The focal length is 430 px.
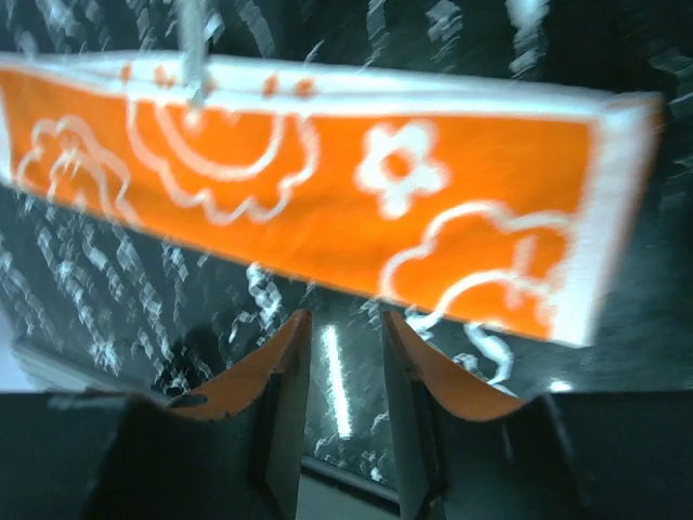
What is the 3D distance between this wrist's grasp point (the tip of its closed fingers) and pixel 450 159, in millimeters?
104

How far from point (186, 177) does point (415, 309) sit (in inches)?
7.23

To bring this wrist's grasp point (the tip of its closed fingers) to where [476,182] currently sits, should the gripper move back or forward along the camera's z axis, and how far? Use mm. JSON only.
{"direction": "forward", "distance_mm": 56}

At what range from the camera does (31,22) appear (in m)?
0.313

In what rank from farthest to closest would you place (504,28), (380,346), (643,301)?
(380,346) > (643,301) > (504,28)

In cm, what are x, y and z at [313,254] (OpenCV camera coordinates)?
(-2.3, -0.7, 26.7)

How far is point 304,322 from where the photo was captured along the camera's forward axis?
0.424 ft

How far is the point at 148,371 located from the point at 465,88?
46.2 cm

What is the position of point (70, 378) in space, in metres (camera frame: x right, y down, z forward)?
(-0.418, 0.170, 0.626)

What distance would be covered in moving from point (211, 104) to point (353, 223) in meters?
0.116

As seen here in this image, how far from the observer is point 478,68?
18.9 cm

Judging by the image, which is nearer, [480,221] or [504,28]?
[504,28]

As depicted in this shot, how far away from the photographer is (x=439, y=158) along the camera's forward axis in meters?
0.210

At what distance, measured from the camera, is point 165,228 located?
12.70 inches

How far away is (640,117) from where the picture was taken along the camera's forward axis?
0.168 m

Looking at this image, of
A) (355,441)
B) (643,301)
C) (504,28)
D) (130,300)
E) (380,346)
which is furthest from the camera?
(130,300)

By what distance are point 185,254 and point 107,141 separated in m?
0.103

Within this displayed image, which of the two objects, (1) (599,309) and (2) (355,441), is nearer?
(1) (599,309)

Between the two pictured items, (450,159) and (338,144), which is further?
(338,144)

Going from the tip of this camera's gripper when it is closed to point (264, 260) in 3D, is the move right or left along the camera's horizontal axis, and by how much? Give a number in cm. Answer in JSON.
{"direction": "left", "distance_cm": 5.6}

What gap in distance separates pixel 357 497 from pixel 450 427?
0.405m

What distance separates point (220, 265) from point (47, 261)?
0.288m

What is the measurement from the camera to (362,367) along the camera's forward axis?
1.037ft

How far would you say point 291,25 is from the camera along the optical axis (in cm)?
22.1

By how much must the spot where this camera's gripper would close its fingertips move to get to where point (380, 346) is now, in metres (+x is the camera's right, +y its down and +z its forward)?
(0.023, 0.037, 0.147)

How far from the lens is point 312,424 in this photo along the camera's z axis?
1.252ft

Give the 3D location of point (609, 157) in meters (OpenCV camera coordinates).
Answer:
(0.107, -0.044, 0.174)
